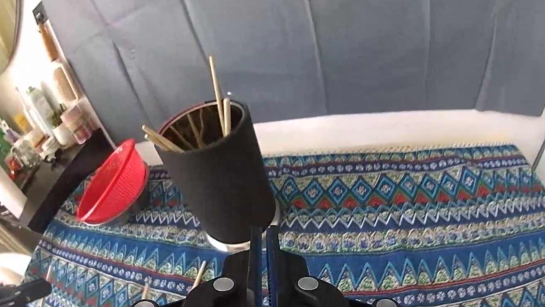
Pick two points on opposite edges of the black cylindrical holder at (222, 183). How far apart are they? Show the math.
Actual size ≈ 17.8 cm
Edge pixels: (196, 106), (236, 243)
Size in the image = √((236 - 196)² + (243 - 106)²) = 143 px
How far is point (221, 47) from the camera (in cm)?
42.0
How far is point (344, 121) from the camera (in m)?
0.476
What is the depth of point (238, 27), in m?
0.387
